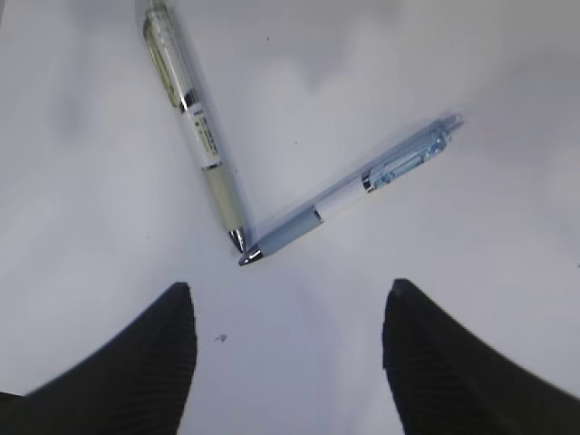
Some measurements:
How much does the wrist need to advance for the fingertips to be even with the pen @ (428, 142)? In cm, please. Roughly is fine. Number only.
13
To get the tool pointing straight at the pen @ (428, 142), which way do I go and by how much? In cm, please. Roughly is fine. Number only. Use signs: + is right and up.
8, 0
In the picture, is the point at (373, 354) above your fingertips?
no
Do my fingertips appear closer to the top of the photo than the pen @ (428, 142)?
no
